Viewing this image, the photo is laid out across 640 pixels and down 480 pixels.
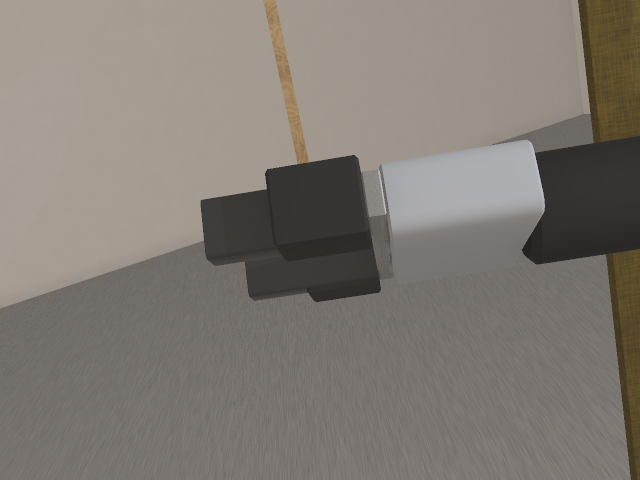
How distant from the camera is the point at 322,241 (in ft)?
0.810

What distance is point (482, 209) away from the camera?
0.248 meters

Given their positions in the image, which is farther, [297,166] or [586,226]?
[586,226]

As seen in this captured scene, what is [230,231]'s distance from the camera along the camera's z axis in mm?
258

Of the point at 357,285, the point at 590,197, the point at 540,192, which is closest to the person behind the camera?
the point at 540,192

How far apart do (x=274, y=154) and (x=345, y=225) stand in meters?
3.239

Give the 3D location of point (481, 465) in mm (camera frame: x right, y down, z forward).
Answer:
(276, 385, 1360)

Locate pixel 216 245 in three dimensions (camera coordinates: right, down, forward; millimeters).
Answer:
(-34, 2, 257)

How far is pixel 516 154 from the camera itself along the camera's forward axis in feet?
0.822

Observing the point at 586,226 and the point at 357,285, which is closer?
the point at 586,226

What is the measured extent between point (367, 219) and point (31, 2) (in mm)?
2958

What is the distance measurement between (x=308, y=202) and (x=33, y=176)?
9.559 ft

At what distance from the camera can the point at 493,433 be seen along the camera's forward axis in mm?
1449

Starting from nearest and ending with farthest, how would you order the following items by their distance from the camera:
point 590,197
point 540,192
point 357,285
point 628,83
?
point 540,192, point 590,197, point 357,285, point 628,83

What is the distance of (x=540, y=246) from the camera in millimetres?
277

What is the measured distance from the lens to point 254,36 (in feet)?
10.946

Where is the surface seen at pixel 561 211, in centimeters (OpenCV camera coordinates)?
(8.2, -1.0, 27.1)

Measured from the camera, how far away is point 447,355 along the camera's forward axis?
1802mm

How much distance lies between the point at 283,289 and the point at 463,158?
0.105 meters

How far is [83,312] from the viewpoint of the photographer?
8.821ft

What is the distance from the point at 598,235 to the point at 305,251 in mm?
103

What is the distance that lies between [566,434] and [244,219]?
1.277 m

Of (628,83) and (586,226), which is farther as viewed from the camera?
(628,83)
